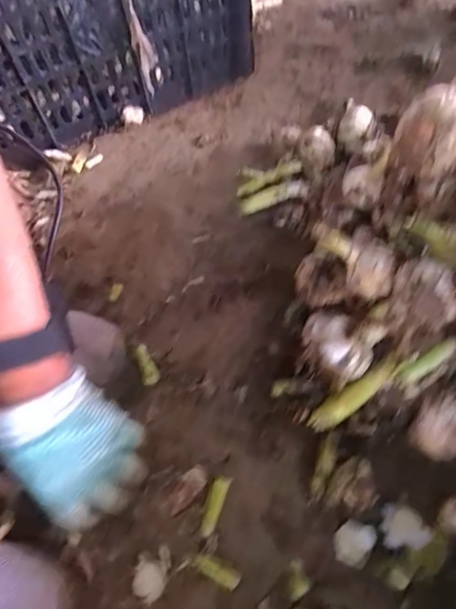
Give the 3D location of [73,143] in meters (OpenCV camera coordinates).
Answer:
(-0.220, -0.229, 0.615)

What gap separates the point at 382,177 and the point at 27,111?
45.6 cm

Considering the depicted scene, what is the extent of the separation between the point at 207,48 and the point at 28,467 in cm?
59.8

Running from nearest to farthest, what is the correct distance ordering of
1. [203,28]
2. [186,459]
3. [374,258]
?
[374,258], [186,459], [203,28]

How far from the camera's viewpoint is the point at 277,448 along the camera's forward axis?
0.36 meters

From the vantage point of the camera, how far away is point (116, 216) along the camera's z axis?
1.790ft

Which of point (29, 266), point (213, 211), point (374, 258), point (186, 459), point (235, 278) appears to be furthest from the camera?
point (213, 211)

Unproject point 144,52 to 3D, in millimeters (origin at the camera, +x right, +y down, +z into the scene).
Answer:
(-107, -326, 559)

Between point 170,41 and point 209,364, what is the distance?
458 millimetres

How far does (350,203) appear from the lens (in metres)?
0.38

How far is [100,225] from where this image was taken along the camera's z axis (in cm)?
54.0

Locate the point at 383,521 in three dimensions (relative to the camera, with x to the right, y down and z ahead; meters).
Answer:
(0.124, 0.173, 0.319)

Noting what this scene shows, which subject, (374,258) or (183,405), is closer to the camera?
(374,258)

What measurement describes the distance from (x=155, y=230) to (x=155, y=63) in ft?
0.82

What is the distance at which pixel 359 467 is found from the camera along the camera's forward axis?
0.33m

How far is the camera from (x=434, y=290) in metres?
0.27

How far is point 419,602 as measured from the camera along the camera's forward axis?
29.4cm

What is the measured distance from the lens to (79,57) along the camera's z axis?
54.1cm

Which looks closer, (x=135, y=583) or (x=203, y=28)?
(x=135, y=583)

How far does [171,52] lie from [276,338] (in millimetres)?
447

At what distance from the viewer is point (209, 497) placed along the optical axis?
34.7 cm

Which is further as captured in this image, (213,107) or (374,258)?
(213,107)

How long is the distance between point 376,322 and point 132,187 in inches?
15.11
